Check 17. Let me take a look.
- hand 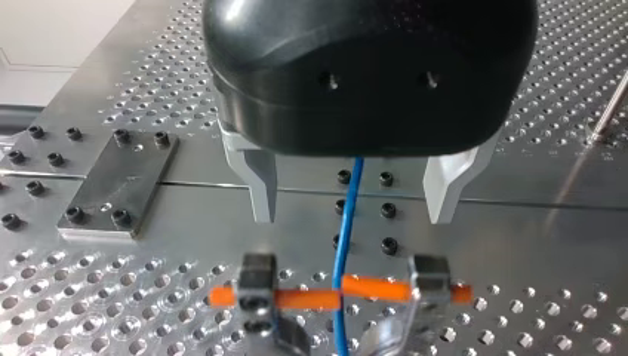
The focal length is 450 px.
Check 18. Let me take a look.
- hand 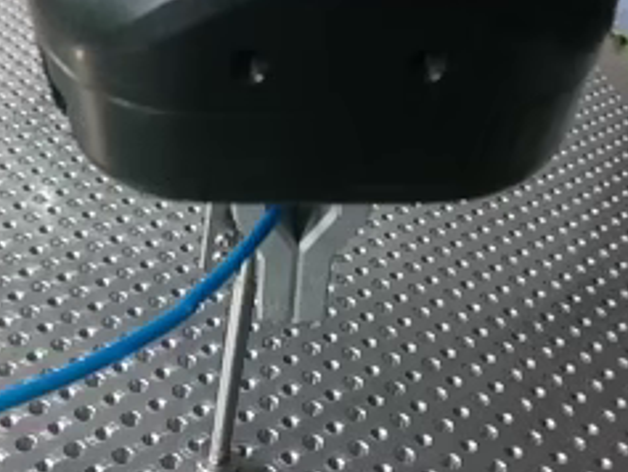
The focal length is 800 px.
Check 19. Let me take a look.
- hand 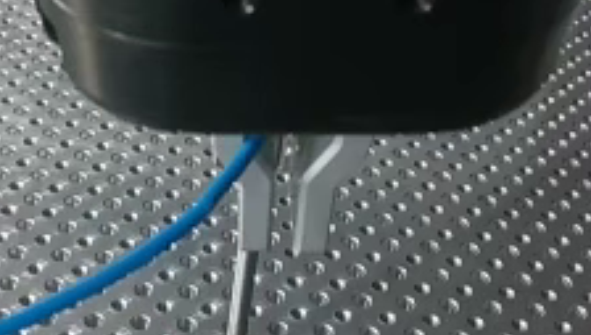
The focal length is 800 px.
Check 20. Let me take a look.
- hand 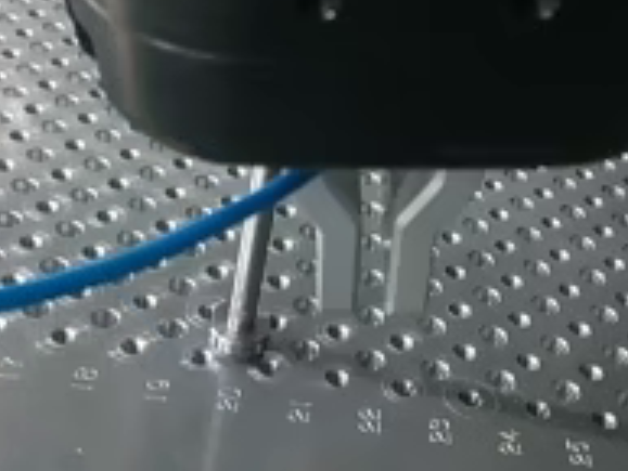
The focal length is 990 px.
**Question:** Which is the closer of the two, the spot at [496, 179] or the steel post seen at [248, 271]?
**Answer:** The steel post seen at [248, 271]

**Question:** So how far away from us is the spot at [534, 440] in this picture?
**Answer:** 281 millimetres

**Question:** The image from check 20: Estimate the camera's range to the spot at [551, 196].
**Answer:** 390 millimetres

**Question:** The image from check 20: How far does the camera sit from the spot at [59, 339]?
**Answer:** 281 millimetres

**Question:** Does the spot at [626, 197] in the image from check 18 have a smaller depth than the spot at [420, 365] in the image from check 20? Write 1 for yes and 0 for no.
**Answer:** 0

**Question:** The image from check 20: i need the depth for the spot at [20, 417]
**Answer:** 255 millimetres

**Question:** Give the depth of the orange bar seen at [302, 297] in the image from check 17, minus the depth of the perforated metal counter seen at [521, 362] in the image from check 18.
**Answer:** -348 millimetres

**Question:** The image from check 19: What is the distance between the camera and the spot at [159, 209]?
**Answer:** 401 millimetres

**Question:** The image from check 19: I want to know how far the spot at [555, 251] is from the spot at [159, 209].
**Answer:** 201 millimetres

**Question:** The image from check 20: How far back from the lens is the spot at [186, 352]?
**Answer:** 285 millimetres

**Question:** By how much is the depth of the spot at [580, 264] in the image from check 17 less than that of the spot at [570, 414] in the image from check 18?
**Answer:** 123 millimetres

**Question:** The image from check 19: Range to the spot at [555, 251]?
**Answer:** 418 millimetres

